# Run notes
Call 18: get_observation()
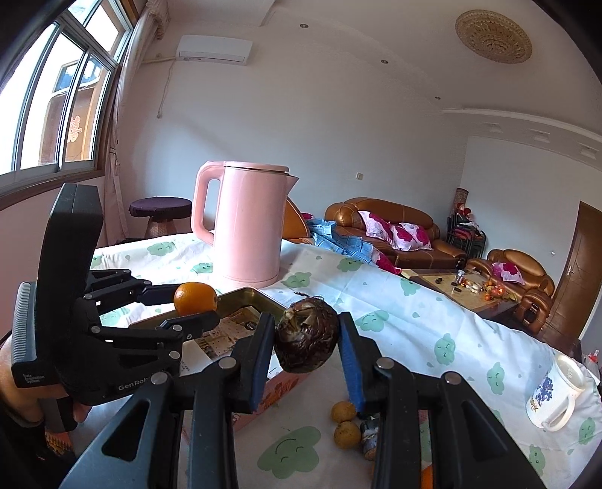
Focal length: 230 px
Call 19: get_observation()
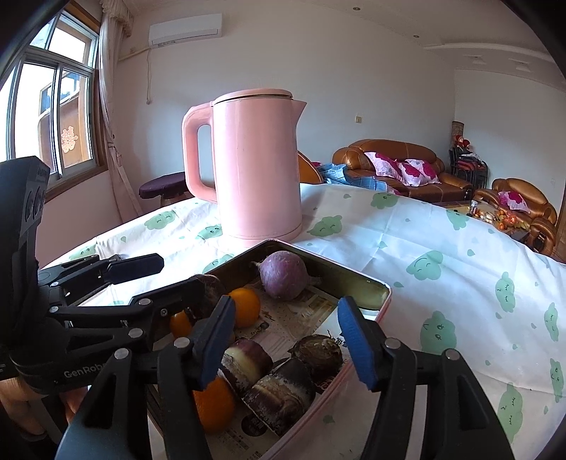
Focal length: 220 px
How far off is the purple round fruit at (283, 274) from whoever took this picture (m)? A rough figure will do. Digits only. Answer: 0.2
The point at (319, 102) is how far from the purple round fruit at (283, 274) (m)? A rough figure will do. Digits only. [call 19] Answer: 2.7
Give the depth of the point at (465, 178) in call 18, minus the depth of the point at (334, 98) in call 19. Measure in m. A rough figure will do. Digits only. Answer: 1.4
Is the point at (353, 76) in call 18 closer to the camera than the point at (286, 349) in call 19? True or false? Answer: false
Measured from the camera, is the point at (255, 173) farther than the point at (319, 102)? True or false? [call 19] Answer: false
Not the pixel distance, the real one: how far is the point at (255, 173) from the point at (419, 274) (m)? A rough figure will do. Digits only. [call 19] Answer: 0.3
